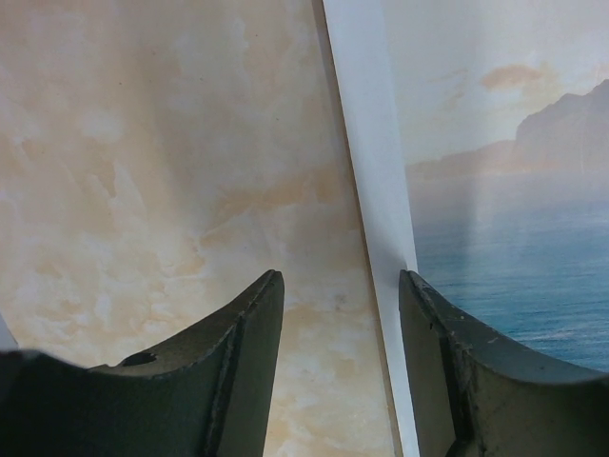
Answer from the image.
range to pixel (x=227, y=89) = 14.3 centimeters
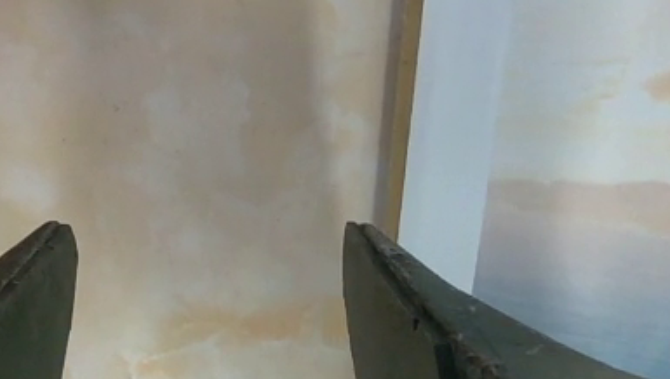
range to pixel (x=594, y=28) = 15.8 centimeters
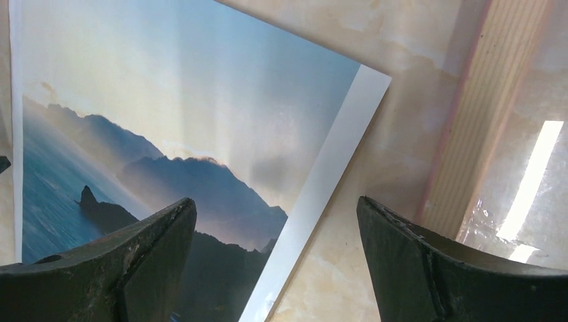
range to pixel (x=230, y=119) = 16.8 centimeters
